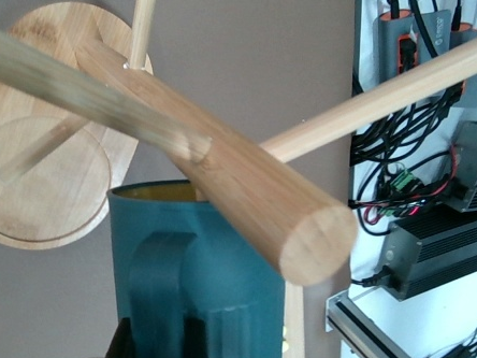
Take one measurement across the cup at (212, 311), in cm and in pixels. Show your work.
True span ≈ 7.0 cm
Endpoints: (120, 318), (283, 307)
Span in the image = sqrt((283 - 120)^2 + (318 - 307)^2) = 163 px
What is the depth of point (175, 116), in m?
0.160
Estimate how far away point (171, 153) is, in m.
0.128
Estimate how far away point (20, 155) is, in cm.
22.0
